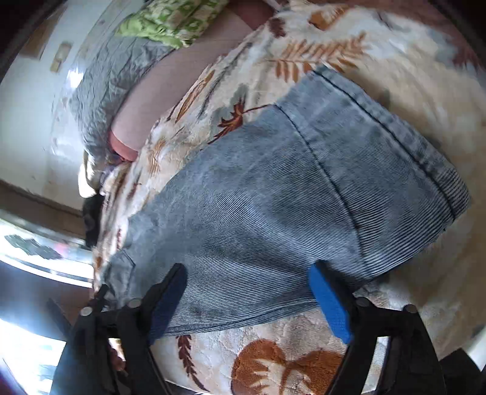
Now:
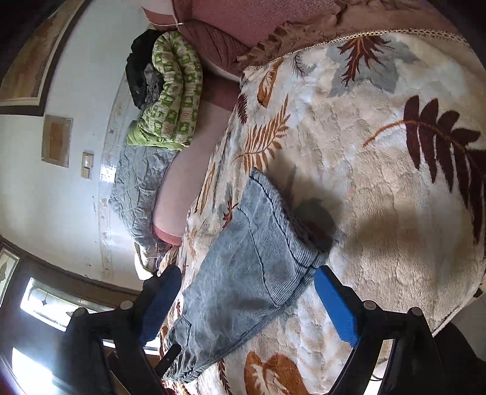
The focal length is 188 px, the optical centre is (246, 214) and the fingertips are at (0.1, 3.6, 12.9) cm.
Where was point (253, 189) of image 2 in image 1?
[315, 88]
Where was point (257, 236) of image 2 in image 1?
[327, 148]
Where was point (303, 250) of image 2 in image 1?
[464, 189]
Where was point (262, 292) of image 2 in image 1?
[341, 247]
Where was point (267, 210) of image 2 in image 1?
[349, 117]
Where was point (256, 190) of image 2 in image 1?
[321, 90]
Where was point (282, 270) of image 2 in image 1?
[403, 216]
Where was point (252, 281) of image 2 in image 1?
[316, 223]
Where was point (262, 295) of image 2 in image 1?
[336, 252]
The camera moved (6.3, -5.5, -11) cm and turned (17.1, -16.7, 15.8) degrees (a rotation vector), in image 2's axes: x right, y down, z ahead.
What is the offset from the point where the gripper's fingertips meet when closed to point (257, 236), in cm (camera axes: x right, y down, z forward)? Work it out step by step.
Match in image 1: (327, 148)
Lens distortion: large, but it has little effect on this depth
Without the rotation = (327, 148) rotated by (-17.1, 16.7, -15.8) degrees = (376, 172)
Shift in x = 376 − 257 = 119 px
Pixels from centre = 376 − 246 = 130 px
Depth = (focal length × move right − pixels from centre × move ahead) ÷ shift = (188 × 6.3 − 130 × (-11)) ÷ 119 = (1184.4 − (-1430)) ÷ 119 = 2614.4 ÷ 119 = 22.0 cm
Right of the camera = (x − centre x) × depth ÷ focal length = (257 − 246) × 22.0 ÷ 188 = 1.3 cm
Down from the camera = (y − centre y) × depth ÷ focal length = (236 − 214) × 22.0 ÷ 188 = 2.6 cm
From the fingertips = (right, down, depth) − fingertips = (1.3, 2.6, 22.0) − (0.1, 3.6, 12.9) = (1.2, -1.0, 9.1) cm
Between the fingers? no
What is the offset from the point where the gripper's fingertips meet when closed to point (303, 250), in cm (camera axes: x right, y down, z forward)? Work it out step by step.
Match in image 1: (464, 189)
Lens distortion: too large to triangulate
Estimated depth ≈ 13.7 cm
Right of the camera ≈ 4.4 cm
Down from the camera ≈ 2.8 cm
From the fingertips = (right, down, depth) − fingertips = (4.4, 2.8, 13.7) − (0.1, 3.6, 12.9) = (4.3, -0.8, 0.8) cm
Between the fingers? maybe
